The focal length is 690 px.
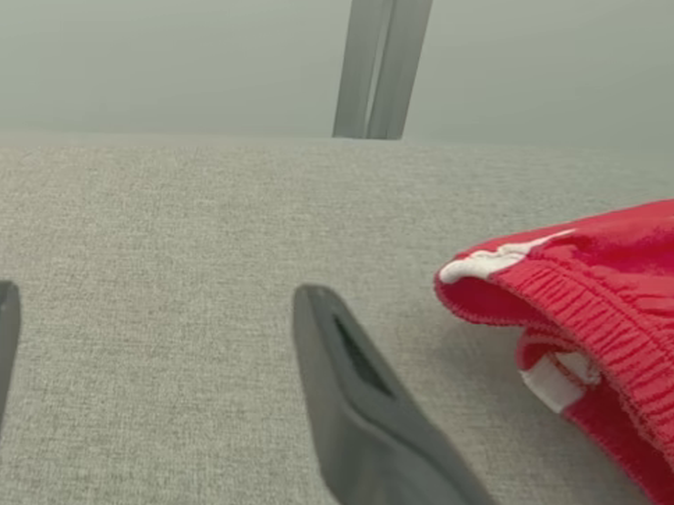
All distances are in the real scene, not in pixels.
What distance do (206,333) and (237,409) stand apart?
0.04 metres

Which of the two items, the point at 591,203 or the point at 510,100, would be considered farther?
the point at 510,100

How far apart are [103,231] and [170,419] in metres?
0.13

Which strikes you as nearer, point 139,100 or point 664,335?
point 664,335

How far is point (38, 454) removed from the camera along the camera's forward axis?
21.5 centimetres

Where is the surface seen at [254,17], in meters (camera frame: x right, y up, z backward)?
(-0.085, 0.245, -0.717)

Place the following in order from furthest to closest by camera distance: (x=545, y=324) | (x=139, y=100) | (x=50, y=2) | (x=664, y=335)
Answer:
(x=139, y=100), (x=50, y=2), (x=545, y=324), (x=664, y=335)

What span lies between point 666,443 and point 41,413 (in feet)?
0.63

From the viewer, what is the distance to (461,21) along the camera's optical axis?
29.72 inches

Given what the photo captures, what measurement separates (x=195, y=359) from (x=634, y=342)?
0.467 feet

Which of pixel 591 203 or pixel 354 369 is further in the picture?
pixel 591 203

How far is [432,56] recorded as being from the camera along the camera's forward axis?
2.526 ft

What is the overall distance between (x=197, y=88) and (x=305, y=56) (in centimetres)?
12.0

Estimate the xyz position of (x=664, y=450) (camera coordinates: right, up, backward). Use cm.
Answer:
(8.5, -5.3, -21.1)

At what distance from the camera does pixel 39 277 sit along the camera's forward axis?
0.29 meters

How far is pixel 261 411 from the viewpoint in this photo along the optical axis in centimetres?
24.9

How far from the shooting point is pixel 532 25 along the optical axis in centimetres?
76.8

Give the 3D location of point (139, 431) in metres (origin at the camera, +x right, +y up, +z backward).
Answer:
(-0.068, -0.064, -0.231)

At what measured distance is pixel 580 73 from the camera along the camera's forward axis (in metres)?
0.81

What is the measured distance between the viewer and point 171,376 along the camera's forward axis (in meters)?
0.25

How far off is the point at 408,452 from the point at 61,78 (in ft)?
2.42

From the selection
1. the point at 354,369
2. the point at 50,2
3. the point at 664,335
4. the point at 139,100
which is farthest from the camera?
the point at 139,100

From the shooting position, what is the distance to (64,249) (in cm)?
31.2
